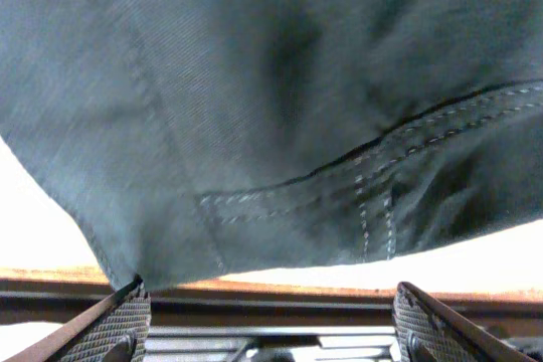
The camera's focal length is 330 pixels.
Looking at the image, how far left or right of the fingertips is the dark fabric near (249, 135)?
Left 0.7cm
Advance the TCP 6.2cm along its approach direction: would it remain short of the dark fabric?
No
